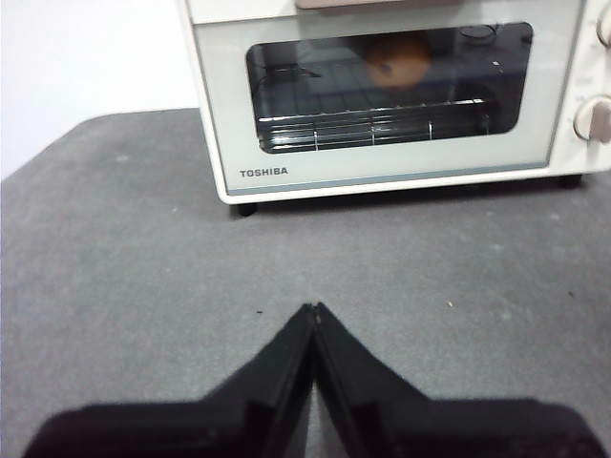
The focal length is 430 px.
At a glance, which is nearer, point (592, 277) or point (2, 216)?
point (592, 277)

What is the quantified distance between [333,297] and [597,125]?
263mm

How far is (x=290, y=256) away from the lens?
0.36 meters

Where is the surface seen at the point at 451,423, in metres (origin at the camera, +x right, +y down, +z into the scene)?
(0.017, 0.024, 0.053)

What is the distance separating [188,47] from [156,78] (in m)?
0.46

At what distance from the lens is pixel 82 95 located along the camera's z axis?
0.73m

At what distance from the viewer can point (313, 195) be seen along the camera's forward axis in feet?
1.28

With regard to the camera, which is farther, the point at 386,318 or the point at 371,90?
the point at 371,90

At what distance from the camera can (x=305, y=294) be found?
31.8cm

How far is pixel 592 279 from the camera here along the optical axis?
310 mm

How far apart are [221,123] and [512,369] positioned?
0.27 metres

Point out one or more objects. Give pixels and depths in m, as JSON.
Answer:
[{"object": "table", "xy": [115, 248], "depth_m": 0.387}, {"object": "potato", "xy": [396, 59], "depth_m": 0.338}, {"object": "oven", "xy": [382, 167], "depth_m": 0.385}]

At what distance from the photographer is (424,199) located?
1.383 ft

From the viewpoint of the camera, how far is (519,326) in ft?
0.91

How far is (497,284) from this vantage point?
1.025 ft

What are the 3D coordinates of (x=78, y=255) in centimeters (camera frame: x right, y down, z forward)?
(-20.5, 2.3, 38.2)

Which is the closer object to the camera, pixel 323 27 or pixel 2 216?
pixel 323 27

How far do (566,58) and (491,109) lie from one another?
0.211ft
